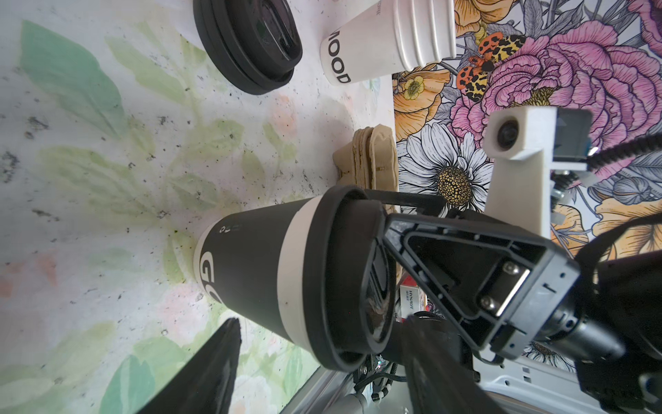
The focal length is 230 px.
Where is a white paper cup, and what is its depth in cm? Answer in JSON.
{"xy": [401, 35], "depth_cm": 26.0}
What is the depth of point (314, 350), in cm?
10.0
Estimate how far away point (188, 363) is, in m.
0.071
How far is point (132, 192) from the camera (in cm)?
13.7
